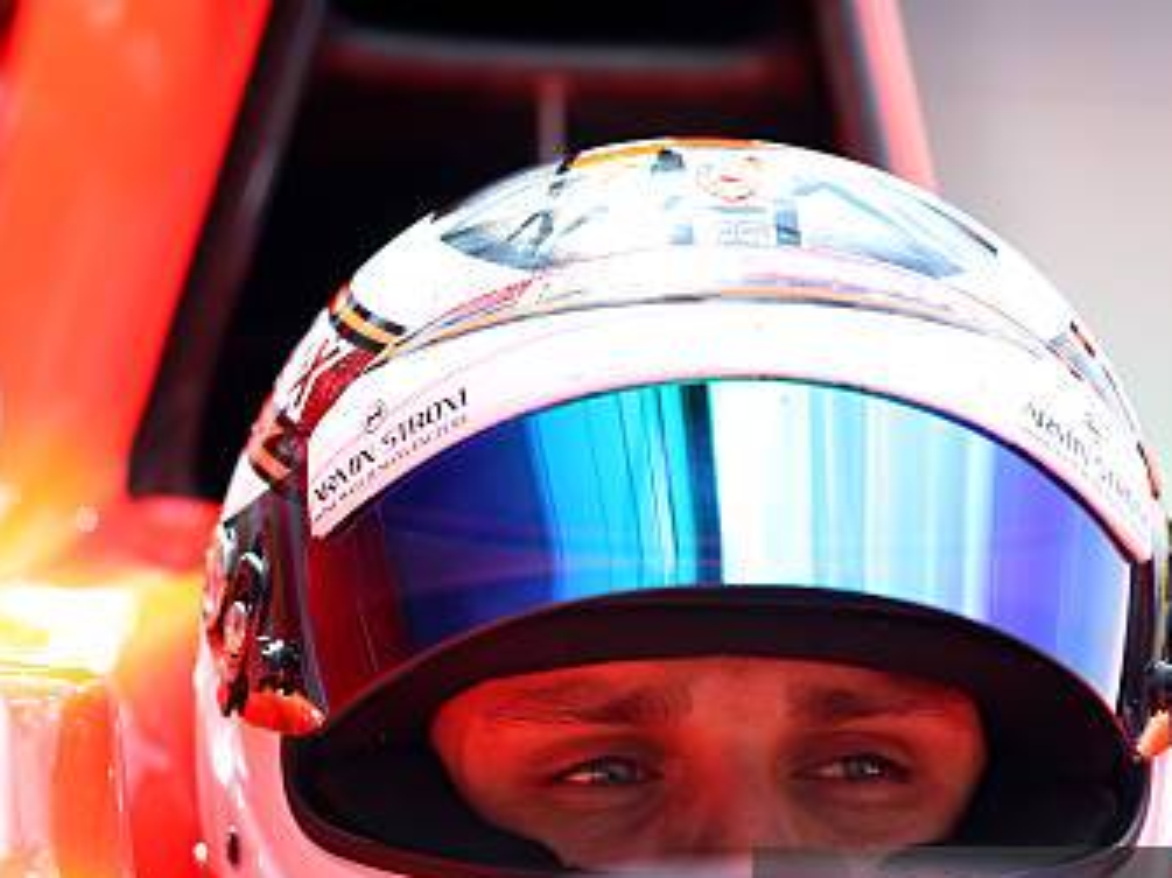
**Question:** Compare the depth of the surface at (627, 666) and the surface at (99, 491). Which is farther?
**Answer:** surface at (99, 491)

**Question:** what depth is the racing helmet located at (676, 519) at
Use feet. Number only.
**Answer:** 4.3

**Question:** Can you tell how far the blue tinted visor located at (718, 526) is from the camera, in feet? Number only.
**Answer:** 4.3

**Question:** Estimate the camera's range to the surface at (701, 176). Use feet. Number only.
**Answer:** 4.7

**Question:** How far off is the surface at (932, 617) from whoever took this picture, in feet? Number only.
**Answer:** 4.4

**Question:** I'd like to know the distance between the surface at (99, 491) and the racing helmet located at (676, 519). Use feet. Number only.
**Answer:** 1.5

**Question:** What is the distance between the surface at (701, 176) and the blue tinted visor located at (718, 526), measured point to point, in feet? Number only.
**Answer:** 0.6

